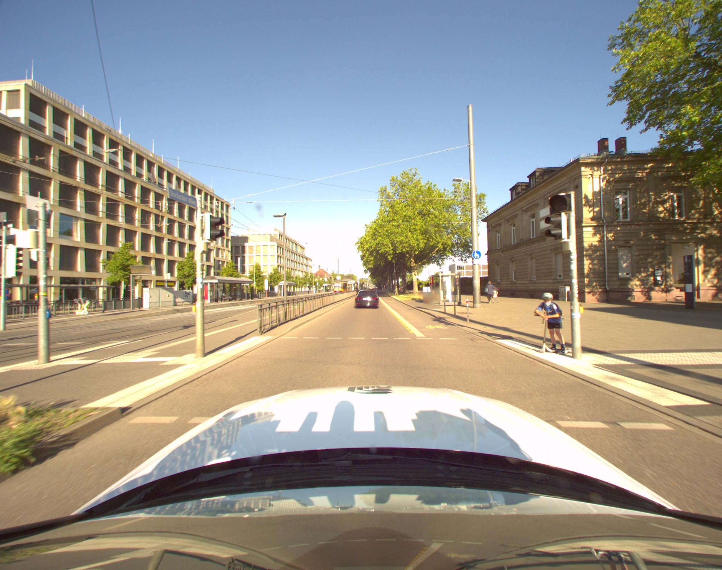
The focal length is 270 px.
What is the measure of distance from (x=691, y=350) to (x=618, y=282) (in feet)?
51.8

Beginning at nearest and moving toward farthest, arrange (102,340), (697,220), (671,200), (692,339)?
(692,339) → (102,340) → (697,220) → (671,200)

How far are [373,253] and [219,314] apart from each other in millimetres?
22224

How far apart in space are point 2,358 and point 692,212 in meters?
34.1

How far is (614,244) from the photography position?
1840cm

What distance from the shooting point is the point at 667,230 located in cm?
1798

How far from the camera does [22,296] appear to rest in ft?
92.3

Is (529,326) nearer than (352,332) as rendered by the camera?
No

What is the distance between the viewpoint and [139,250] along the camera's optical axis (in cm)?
4230

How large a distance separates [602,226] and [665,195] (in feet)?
16.0

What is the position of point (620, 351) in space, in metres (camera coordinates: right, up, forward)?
(5.80, -1.53, 6.16)

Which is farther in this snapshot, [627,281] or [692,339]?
[627,281]

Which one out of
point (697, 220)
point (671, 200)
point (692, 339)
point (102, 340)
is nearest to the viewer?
point (692, 339)

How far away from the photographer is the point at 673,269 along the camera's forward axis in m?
19.5

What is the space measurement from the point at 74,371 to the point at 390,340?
6737mm

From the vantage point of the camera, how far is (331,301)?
22.5m

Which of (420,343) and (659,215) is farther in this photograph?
(659,215)

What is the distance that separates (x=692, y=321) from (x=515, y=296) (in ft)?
54.4

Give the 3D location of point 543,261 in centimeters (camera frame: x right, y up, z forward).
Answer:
(1514, 184, 2302)

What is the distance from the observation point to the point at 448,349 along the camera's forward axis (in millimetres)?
6694

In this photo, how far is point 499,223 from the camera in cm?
3112

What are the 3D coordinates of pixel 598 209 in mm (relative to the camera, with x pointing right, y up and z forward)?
(15919, 4958, 18501)

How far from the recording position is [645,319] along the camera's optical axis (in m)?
10.7
